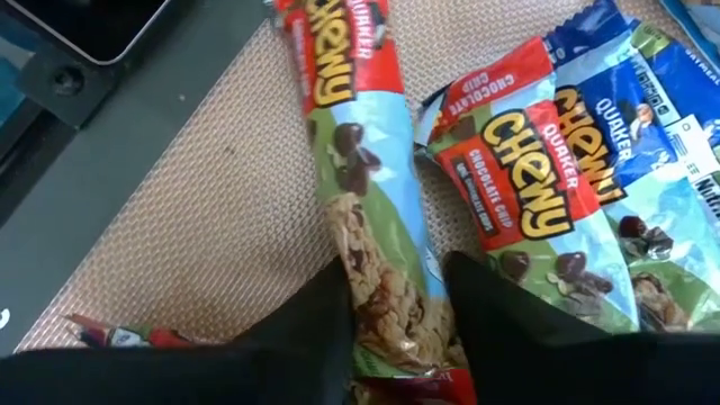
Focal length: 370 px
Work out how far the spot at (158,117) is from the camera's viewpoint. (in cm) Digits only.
11
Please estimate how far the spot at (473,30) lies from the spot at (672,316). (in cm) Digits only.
10
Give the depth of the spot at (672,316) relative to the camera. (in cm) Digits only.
9
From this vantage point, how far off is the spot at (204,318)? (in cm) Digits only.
10
